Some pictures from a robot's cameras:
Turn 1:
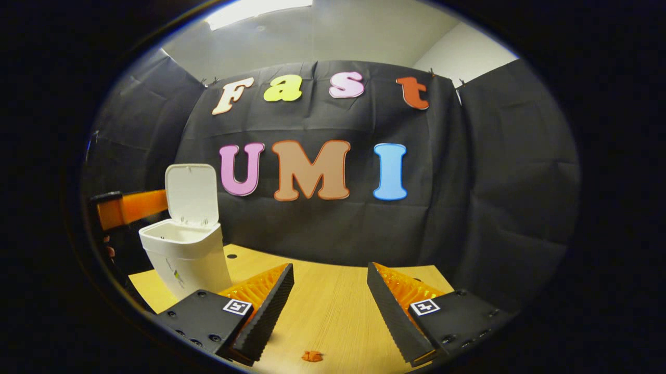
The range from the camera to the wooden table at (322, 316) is 38.0 cm.
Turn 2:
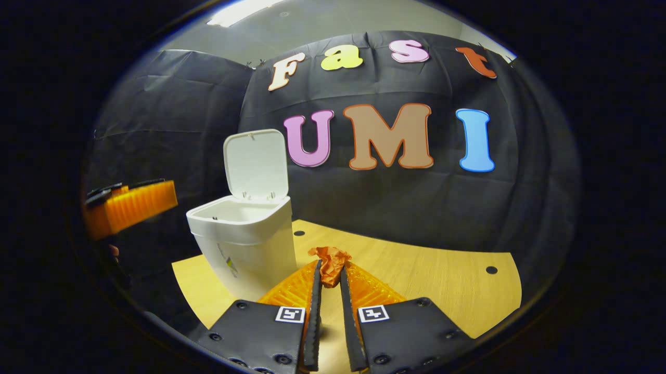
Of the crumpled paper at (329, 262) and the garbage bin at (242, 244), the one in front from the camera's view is the crumpled paper.
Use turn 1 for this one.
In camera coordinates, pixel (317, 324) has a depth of 34.1 cm.
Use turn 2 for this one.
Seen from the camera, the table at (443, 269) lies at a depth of 42.9 cm.
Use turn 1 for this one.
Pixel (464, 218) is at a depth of 68.7 cm.
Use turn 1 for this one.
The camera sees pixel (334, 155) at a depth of 73.0 cm.
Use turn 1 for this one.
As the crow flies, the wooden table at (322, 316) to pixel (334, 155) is 69.6 cm.
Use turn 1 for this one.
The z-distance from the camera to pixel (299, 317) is 36.8 cm.
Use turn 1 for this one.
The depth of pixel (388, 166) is 71.3 cm.
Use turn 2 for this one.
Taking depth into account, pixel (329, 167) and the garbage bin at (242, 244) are 59.9 cm apart.
